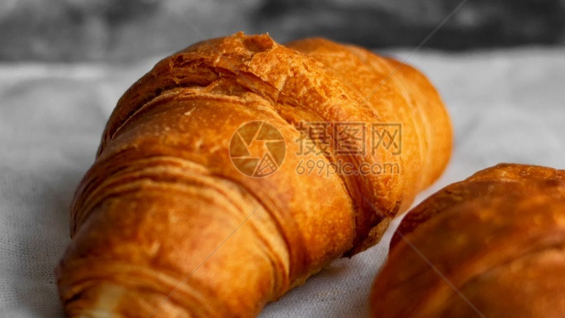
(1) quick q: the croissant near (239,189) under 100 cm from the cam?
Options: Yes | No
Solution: Yes
